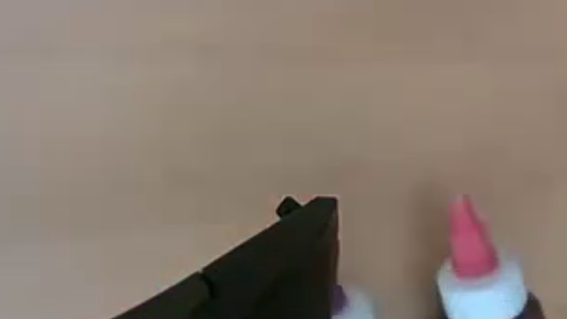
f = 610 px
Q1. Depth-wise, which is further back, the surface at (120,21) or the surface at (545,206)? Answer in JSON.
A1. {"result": "surface at (545,206)"}

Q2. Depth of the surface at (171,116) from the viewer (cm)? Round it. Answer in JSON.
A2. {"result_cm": 19}

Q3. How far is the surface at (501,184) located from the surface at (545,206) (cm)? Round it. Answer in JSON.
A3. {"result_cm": 2}

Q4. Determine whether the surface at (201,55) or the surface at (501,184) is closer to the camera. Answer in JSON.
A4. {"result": "surface at (201,55)"}

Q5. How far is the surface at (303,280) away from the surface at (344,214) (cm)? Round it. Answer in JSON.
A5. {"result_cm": 12}

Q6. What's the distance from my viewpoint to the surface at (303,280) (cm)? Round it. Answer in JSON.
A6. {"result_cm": 9}

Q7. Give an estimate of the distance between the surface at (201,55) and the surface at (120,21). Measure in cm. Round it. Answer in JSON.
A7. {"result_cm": 2}

